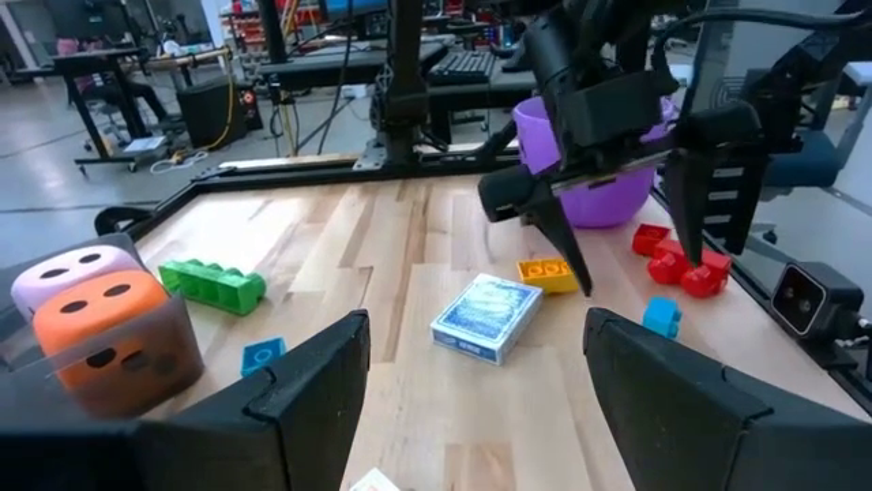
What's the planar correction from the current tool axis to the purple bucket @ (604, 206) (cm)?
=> right: 17.7 cm, down: 7.1 cm
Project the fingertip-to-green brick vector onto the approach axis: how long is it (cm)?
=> approximately 30.7 cm
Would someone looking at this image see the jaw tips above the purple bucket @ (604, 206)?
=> no
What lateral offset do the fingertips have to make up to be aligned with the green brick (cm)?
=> left: 24.1 cm
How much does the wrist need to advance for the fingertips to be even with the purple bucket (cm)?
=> approximately 39.6 cm
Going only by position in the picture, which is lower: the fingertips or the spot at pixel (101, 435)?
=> the spot at pixel (101, 435)
